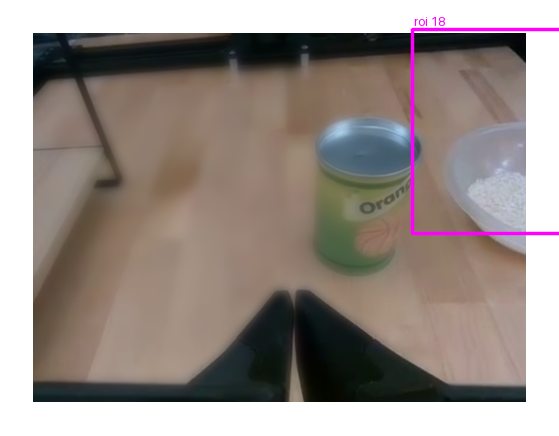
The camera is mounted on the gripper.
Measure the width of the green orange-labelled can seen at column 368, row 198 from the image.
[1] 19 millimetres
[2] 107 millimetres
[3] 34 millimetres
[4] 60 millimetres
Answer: [4]
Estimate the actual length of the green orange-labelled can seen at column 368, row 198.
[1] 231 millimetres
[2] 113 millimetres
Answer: [2]
